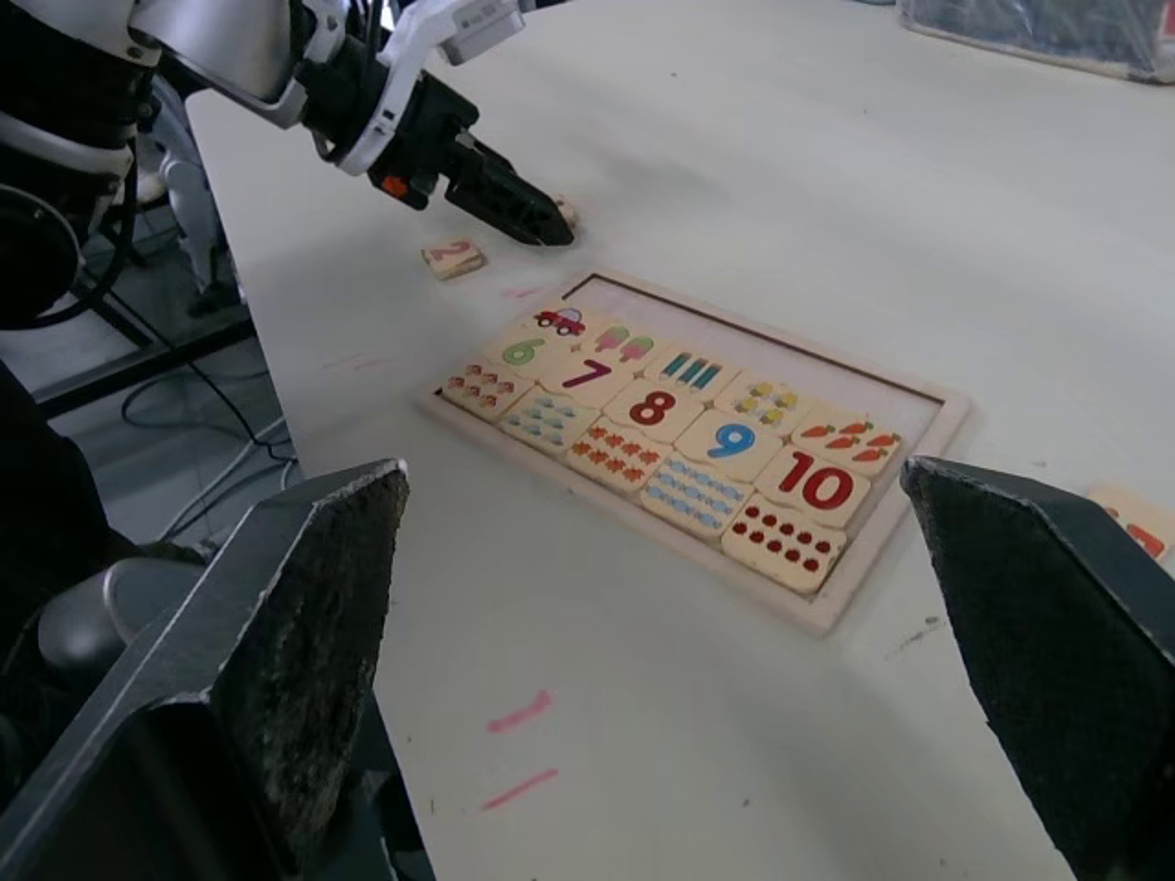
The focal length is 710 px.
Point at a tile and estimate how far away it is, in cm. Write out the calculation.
Position in the image: (768, 536)
Endpoints: (737, 518), (831, 568)
Size in pixels = sqrt((831 - 737)^2 + (568 - 518)^2) = 106 px
Actual size: about 3.5 cm
Depth = focal length * actual size / size in pixels = 710 * 3.5 / 106 = 23.4 cm
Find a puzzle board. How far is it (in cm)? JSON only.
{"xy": [748, 445], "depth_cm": 27.3}
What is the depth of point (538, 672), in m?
0.219
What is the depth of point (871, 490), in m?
0.253
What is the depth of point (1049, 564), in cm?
7.1
